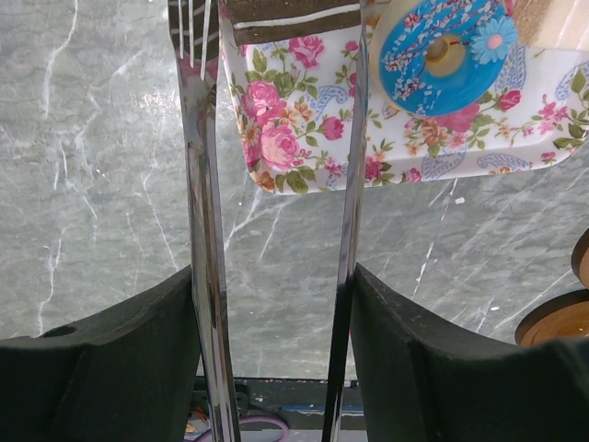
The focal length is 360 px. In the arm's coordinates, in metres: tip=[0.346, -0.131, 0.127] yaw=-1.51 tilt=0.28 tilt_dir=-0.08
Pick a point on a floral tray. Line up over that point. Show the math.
Floral tray: at (291, 87)
Where the gripper would land: (280, 153)
Offset right in the picture ~ 0.007 m
Offset up in the picture ~ 0.044 m
Picture right, in the arm's axes = (cos(yaw), sin(yaw)) = (cos(-1.51), sin(-1.51)) = (0.061, -0.998)
Picture up, in the arm's axes = (-sin(yaw), cos(yaw)) = (0.998, 0.061)
Move = offset right * picture right + offset up * picture up = 0.007 * (0.061, -0.998) + 0.044 * (0.998, 0.061) = (0.044, -0.004) m
Goal = tip + move = (0.346, -0.131) + (0.044, -0.004) = (0.390, -0.135) m
Length of the move = sqrt(0.044**2 + (-0.004)**2) = 0.044 m
Lined up before moving (within 0.02 m)? 0.044 >= 0.02, so no
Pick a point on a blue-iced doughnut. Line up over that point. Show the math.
Blue-iced doughnut: at (477, 25)
Where the gripper would land: (280, 153)
Offset right in the picture ~ 0.092 m
Offset up in the picture ~ 0.082 m
Picture right, in the arm's axes = (cos(yaw), sin(yaw)) = (cos(-1.51), sin(-1.51)) = (0.061, -0.998)
Picture up, in the arm's axes = (-sin(yaw), cos(yaw)) = (0.998, 0.061)
Move = offset right * picture right + offset up * picture up = 0.092 * (0.061, -0.998) + 0.082 * (0.998, 0.061) = (0.087, -0.087) m
Goal = tip + move = (0.346, -0.131) + (0.087, -0.087) = (0.433, -0.218) m
Length of the move = sqrt(0.087**2 + (-0.087)**2) = 0.123 m
Lined up before moving (within 0.02 m)? 0.123 >= 0.02, so no
